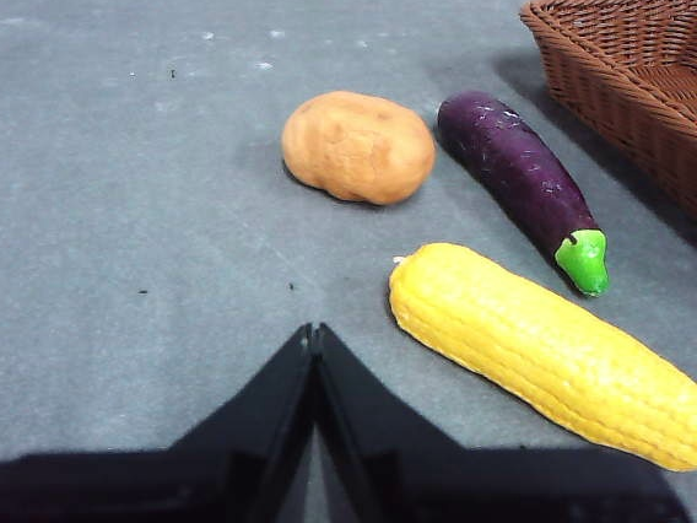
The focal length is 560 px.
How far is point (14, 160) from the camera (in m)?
0.359
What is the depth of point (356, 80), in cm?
46.7
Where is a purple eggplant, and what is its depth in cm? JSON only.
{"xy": [522, 182], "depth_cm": 31.3}
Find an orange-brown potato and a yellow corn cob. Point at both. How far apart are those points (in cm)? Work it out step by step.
Orange-brown potato: pixel (358, 147), depth ≈ 30.0 cm
Yellow corn cob: pixel (544, 345), depth ≈ 21.0 cm
Offset across the image ≈ 10.8 cm
Depth offset = 30.0 - 21.0 = 9.0 cm
Total distance = sqrt(offset across the image^2 + depth offset^2) = sqrt(10.8^2 + 9.0^2) = 14.1 cm
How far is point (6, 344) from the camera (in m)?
0.248
